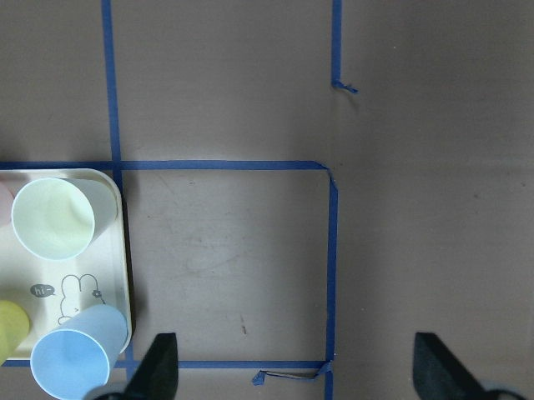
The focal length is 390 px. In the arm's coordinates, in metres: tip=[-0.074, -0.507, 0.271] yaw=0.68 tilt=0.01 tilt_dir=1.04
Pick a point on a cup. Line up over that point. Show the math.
Cup: pixel (73, 358)
Spot straight below the gripper: (280, 224)
Offset right in the image ≈ -0.231 m
Offset up in the image ≈ -0.138 m
Image right, in the arm's axes = (cos(yaw), sin(yaw)) = (cos(0.68), sin(0.68)) = (0.778, 0.629)
Image up, in the arm's axes = (-sin(yaw), cos(yaw)) = (-0.629, 0.778)
Move = offset right × image right + offset up × image up = -0.231 × (0.778, 0.629) + (-0.138) × (-0.629, 0.778) = (-0.093, -0.253) m
Target = tip + move = (-0.074, -0.507) + (-0.093, -0.253) = (-0.167, -0.760) m
Distance to move = √((-0.093)² + (-0.253)²) = 0.270 m
Lined up to begin with (within 0.02 m)? 0.270 ≥ 0.02, so no
